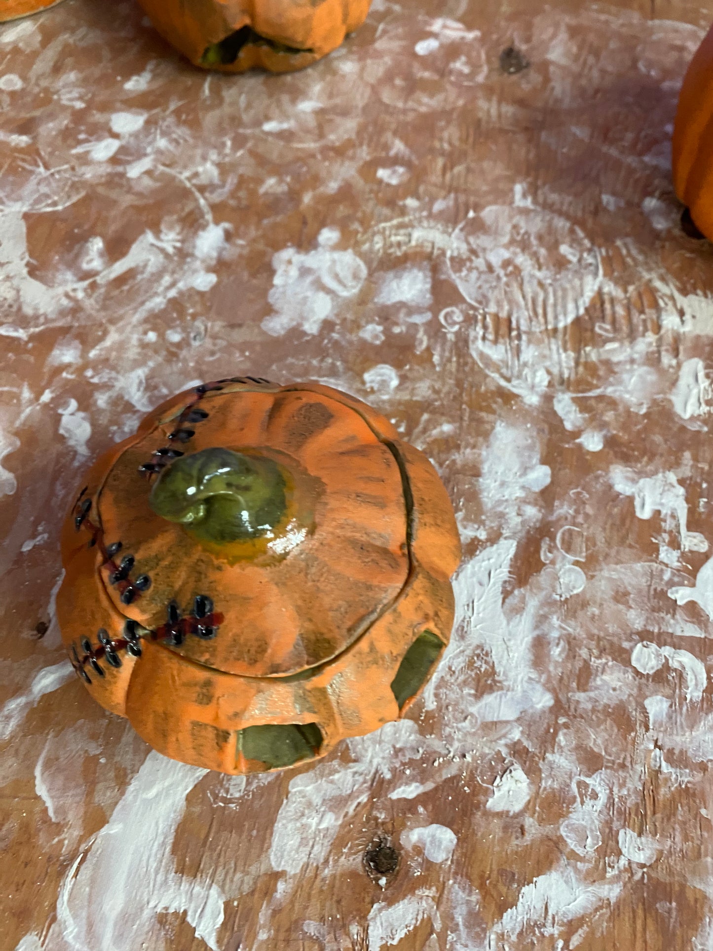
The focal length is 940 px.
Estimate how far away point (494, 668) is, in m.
0.335
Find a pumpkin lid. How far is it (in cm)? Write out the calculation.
Position in the image: (257, 528)
Endpoints: (103, 534), (405, 522)
Apparent size = √((405 - 103)² + (534 - 522)²) = 302 px
Actual size ≈ 8.5 cm
Depth = focal length × actual size / apparent size = 940 × 8.5 / 302 = 26.5 cm
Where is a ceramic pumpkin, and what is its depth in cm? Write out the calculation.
Position in the image: (257, 574)
Endpoints: (80, 674), (436, 475)
Apparent size = √((436 - 80)² + (674 - 475)²) = 408 px
Actual size ≈ 11.8 cm
Depth = focal length × actual size / apparent size = 940 × 11.8 / 408 = 27.2 cm
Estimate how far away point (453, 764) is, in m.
0.321
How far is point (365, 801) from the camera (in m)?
0.316
